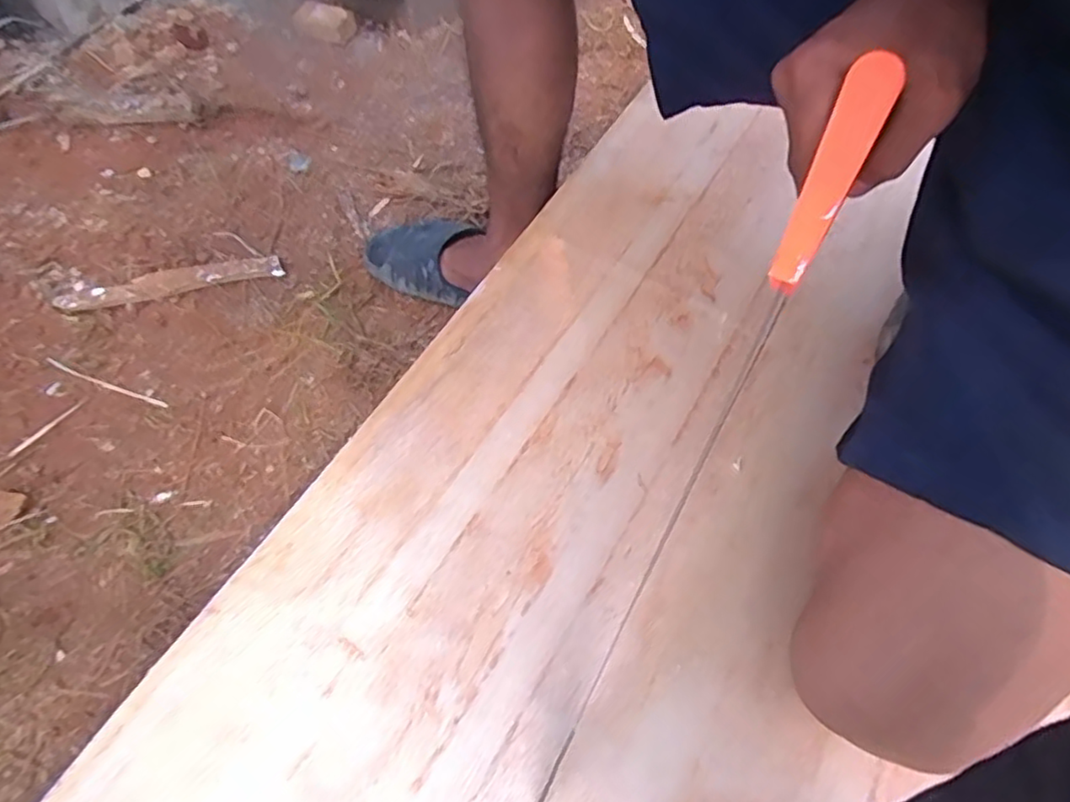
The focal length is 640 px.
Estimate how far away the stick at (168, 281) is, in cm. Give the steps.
Edges: (51, 305), (280, 262)
Real size: about 30.2 cm
Size in pixels = sqrt((280 - 51)^2 + (305 - 262)^2) = 233 px
Distance from the camera = focal length * real size / size in pixels = 640 * 30.2 / 233 = 83.0 cm
